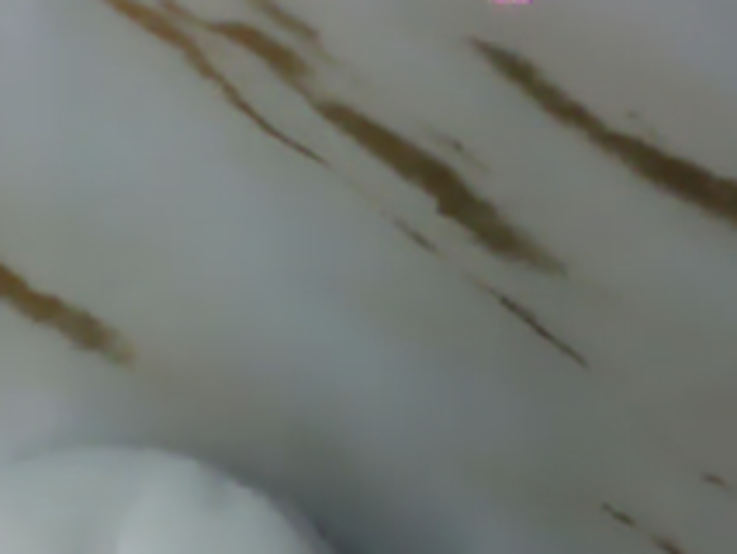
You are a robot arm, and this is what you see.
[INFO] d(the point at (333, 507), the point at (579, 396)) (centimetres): 5
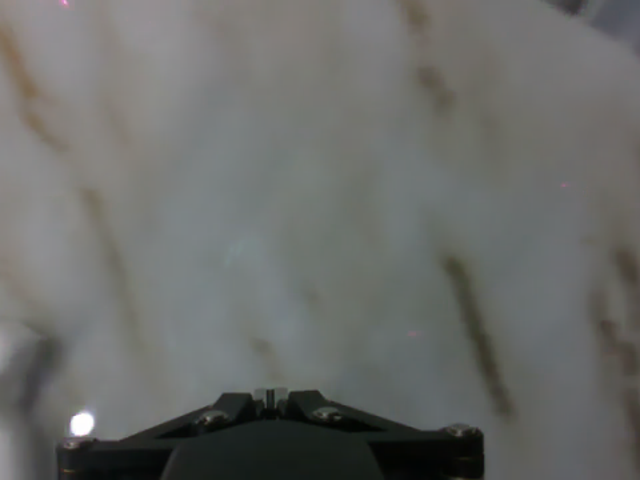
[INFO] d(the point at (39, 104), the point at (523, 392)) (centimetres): 27
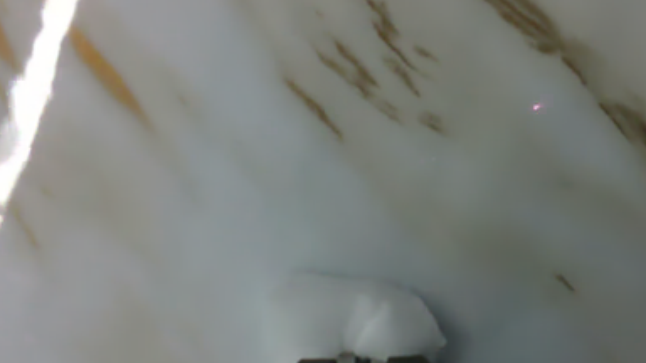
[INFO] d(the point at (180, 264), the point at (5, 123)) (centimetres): 8
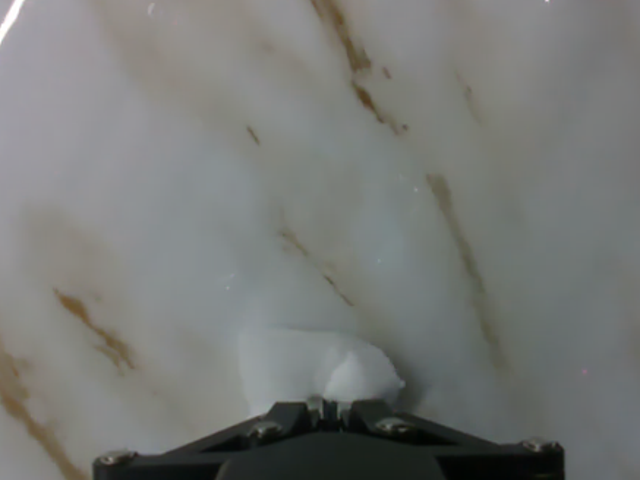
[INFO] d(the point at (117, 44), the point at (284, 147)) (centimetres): 8
